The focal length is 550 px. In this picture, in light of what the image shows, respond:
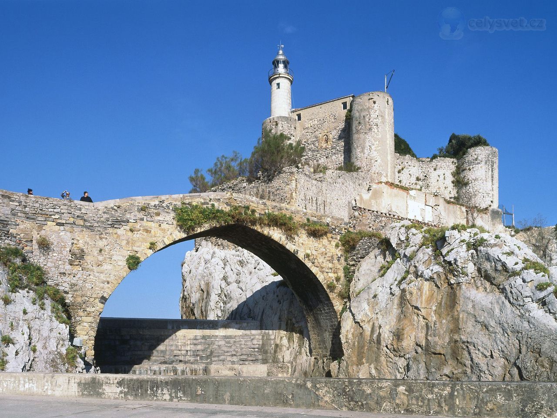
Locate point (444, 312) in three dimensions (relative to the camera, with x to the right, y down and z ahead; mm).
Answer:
(4663, 2896, 15406)

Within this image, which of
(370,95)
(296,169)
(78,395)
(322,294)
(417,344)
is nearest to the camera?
(78,395)

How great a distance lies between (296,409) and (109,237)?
31.5 ft

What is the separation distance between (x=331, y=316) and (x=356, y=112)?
1458cm

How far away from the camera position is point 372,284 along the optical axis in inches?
704

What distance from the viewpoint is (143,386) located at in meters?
6.81

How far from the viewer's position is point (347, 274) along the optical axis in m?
19.0

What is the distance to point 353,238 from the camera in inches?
760

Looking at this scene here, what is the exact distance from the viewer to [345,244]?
19.2 metres

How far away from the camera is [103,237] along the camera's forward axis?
1413 cm

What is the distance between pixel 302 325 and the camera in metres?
21.0

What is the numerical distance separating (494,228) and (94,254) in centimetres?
2460

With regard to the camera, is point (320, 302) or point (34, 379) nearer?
point (34, 379)

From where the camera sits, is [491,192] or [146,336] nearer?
[146,336]

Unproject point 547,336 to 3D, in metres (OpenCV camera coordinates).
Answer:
(6.26, 2.98, 12.81)

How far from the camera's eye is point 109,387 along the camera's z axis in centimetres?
696

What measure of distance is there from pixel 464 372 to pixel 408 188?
46.2 feet

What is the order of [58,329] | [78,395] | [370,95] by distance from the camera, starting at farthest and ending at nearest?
[370,95]
[58,329]
[78,395]

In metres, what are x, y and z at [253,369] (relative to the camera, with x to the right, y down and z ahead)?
(-0.89, 5.72, 19.61)

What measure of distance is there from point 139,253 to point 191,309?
13847mm

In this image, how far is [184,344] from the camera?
61.8 feet

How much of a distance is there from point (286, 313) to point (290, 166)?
600cm

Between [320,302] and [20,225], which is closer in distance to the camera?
[20,225]
